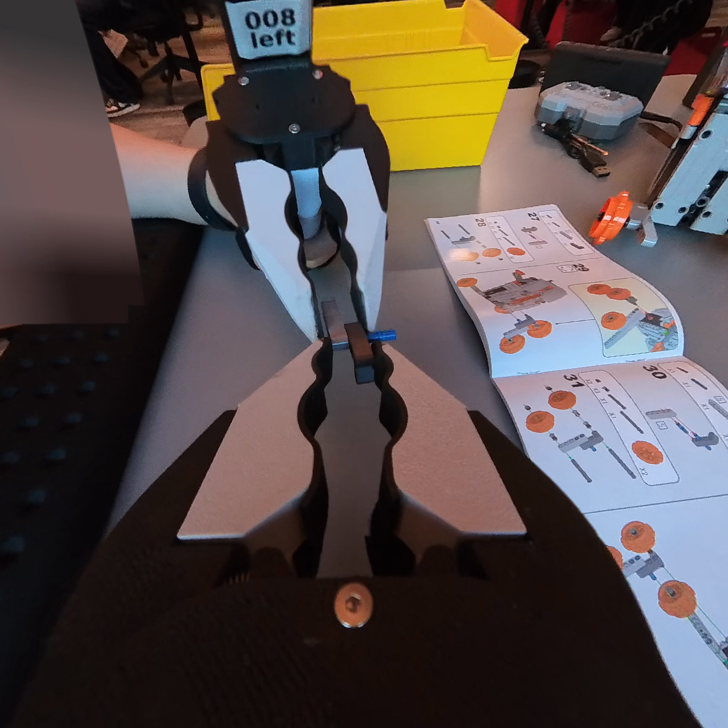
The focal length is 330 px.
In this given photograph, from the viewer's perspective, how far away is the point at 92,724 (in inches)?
1.49

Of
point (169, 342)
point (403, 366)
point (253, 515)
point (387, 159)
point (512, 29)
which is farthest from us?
point (512, 29)

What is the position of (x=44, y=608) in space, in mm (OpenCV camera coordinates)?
(-135, 103, 135)

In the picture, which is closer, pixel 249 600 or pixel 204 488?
pixel 249 600

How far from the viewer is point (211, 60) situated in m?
3.094

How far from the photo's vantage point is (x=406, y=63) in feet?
0.975

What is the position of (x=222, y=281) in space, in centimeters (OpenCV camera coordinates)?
(-11.9, -6.8, 28.0)

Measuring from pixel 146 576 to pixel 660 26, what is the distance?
9.408ft

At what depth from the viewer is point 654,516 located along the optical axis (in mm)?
159

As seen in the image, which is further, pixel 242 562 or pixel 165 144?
pixel 165 144

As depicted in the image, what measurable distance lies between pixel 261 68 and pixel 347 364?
17.3 cm

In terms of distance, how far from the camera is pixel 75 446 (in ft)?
0.569

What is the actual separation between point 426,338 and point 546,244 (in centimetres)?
14.8

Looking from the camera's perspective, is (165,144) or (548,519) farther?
(165,144)

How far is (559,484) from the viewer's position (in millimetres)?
169

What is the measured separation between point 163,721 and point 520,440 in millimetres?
188

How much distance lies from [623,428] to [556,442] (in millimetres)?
39

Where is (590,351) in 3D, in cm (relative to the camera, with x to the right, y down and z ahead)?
(14.3, -0.8, 21.3)

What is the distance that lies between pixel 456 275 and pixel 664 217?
0.603 feet

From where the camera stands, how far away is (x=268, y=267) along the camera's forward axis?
0.522 ft

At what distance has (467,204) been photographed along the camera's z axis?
0.335 meters

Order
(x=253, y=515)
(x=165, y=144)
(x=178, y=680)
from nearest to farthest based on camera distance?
(x=178, y=680), (x=253, y=515), (x=165, y=144)

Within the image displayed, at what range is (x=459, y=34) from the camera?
433 mm
